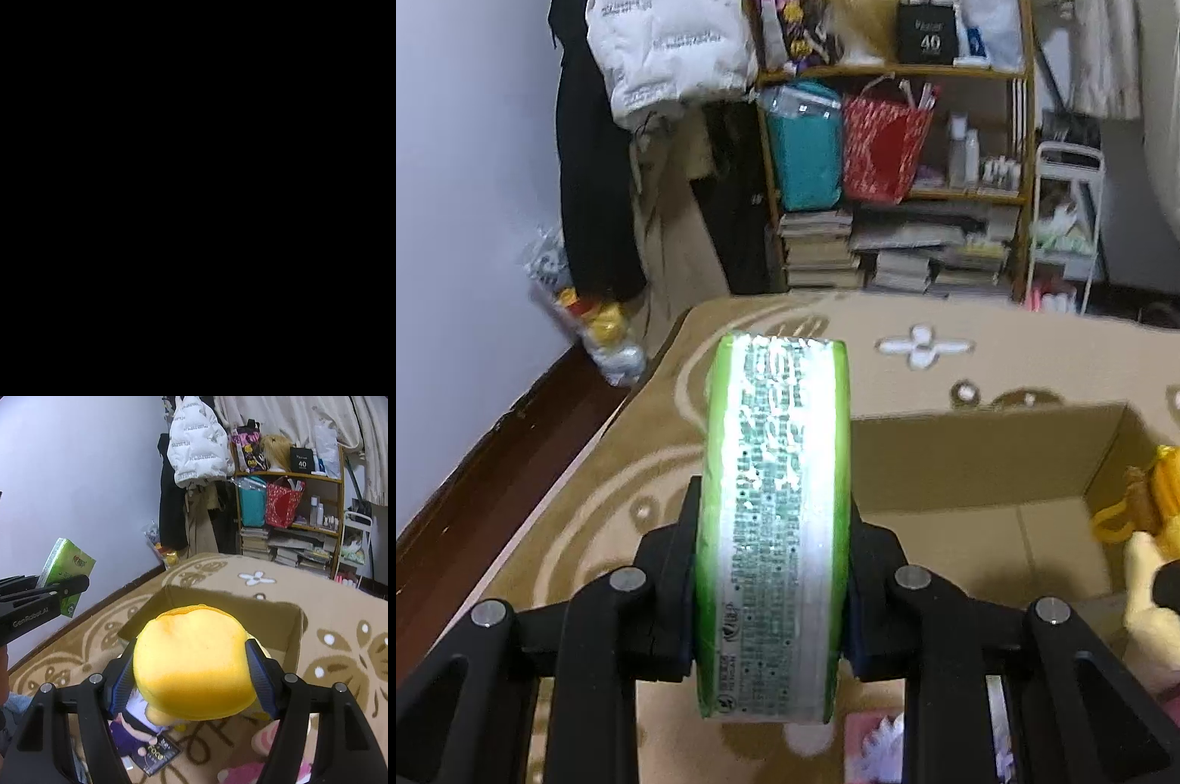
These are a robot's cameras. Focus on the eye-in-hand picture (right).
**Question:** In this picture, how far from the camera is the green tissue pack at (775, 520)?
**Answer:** It's 77 millimeters away.

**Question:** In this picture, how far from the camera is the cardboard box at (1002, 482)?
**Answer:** It's 325 millimeters away.

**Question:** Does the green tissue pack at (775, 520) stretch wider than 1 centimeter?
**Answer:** Yes

